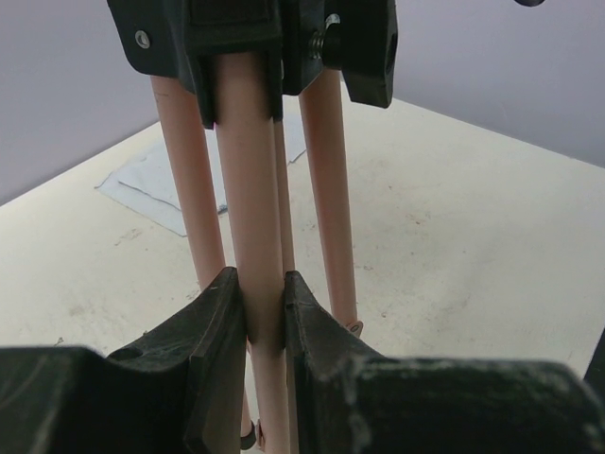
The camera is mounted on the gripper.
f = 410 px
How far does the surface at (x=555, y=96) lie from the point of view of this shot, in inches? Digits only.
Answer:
25.4
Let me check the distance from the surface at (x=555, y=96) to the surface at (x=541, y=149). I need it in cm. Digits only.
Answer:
8.7
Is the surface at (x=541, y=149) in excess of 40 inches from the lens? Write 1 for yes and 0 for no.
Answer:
0
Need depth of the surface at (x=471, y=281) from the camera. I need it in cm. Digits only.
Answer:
46.7
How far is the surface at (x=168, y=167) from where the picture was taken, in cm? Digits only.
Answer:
61.8
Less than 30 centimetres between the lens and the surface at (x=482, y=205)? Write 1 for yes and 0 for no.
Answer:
0
